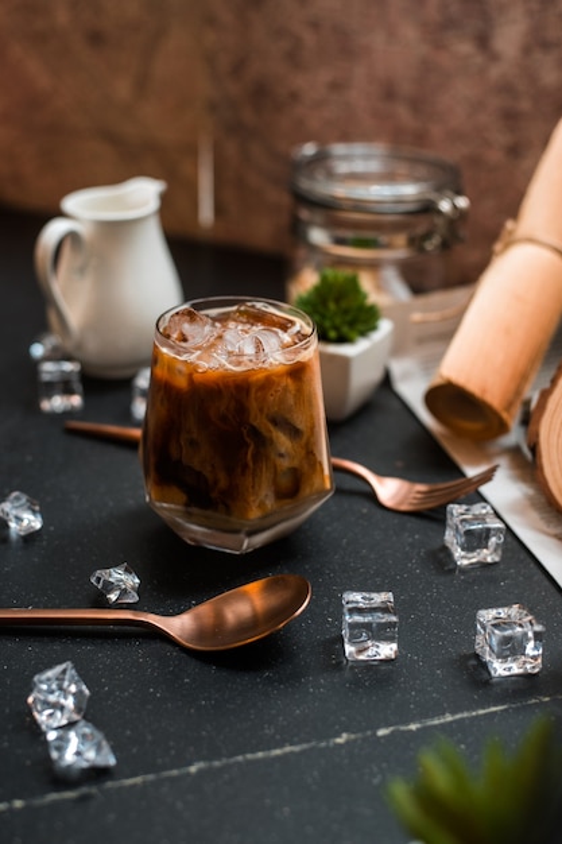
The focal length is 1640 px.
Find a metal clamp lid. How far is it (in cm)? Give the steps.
Pixel: (376, 179)
Edge pixels: (293, 169), (466, 197)
Size in pixels = √((466 - 293)² + (197 - 169)²) = 175 px
Real size ≈ 10.3 cm
Distance = focal length · real size / size in pixels = 1640 · 10.3 / 175 = 96.5 cm
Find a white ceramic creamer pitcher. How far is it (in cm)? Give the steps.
Pixel: (108, 275)
Edge pixels: (104, 376), (111, 185)
Size in pixels = √((111 - 104)² + (376 - 185)²) = 191 px
Real size ≈ 10.6 cm
Distance = focal length · real size / size in pixels = 1640 · 10.6 / 191 = 91.0 cm
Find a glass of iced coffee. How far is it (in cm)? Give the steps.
Pixel: (236, 424)
Edge pixels: (236, 297), (239, 553)
Size in pixels = √((239 - 236)² + (553 - 297)²) = 256 px
Real size ≈ 11.5 cm
Distance = focal length · real size / size in pixels = 1640 · 11.5 / 256 = 73.7 cm
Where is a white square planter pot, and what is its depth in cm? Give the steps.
Pixel: (353, 370)
Edge pixels: (326, 417), (387, 320)
Size in pixels = √((387 - 326)² + (417 - 320)²) = 115 px
Real size ≈ 6.1 cm
Distance = focal length · real size / size in pixels = 1640 · 6.1 / 115 = 87.0 cm
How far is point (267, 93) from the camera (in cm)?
108.5
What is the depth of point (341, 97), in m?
1.061
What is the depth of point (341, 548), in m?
0.781
